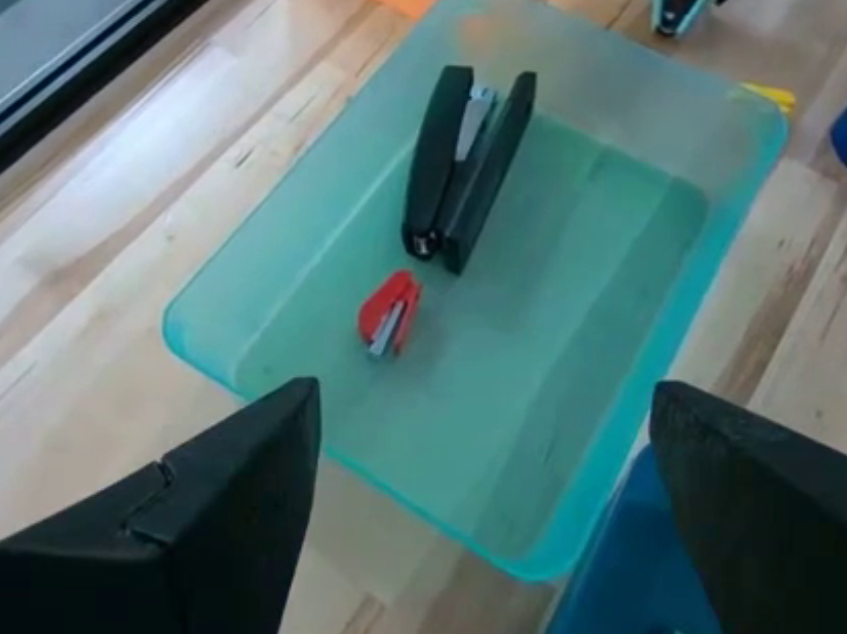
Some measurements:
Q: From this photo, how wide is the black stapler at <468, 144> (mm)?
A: A gripper closing on the black stapler at <468, 144> needs an opening of about 50mm.
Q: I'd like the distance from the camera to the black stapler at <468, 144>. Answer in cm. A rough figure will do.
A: In camera coordinates, the black stapler at <468, 144> has a depth of 36cm.
